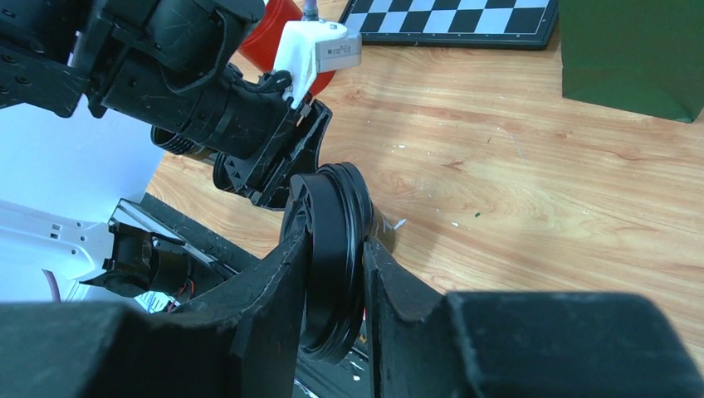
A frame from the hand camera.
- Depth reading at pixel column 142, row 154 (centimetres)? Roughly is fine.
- From the viewpoint of this photo, pixel column 142, row 154 is 77 centimeters away.
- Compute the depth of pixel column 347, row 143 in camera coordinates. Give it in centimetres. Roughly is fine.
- Pixel column 347, row 143 appears at a camera distance of 50 centimeters.
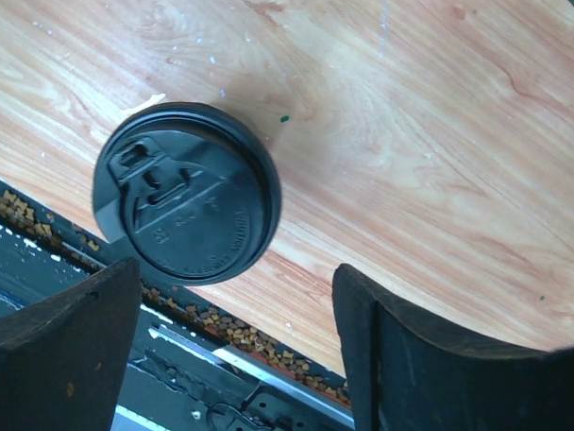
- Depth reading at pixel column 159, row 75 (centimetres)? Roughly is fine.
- From the viewpoint of this photo, pixel column 159, row 75 is 26 centimeters away.
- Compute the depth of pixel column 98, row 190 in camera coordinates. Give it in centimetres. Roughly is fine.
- Pixel column 98, row 190 appears at a camera distance of 17 centimeters.
